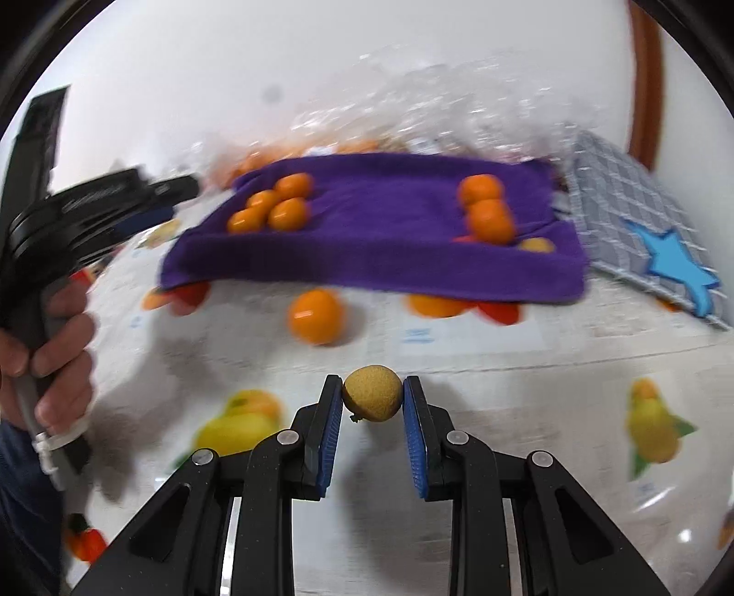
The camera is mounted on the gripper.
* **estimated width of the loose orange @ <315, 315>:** 34 mm.
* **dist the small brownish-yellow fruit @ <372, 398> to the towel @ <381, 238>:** 105 mm.
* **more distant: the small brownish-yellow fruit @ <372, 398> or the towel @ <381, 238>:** The towel.
